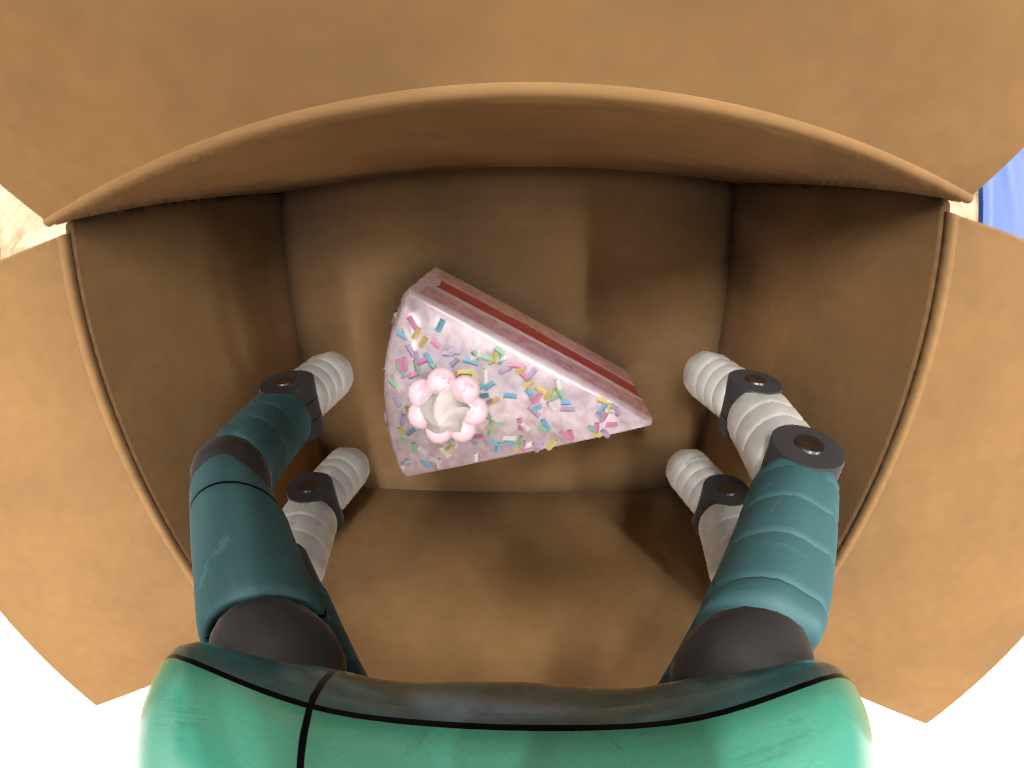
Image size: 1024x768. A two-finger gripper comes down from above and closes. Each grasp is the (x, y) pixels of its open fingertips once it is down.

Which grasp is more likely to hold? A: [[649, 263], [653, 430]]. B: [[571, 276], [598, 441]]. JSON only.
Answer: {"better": "B", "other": "off_balance"}

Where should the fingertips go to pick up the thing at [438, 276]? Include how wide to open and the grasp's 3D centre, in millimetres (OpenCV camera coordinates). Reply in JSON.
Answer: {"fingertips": [[379, 401], [620, 350]], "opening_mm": 90, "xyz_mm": [-6, -2, 147]}

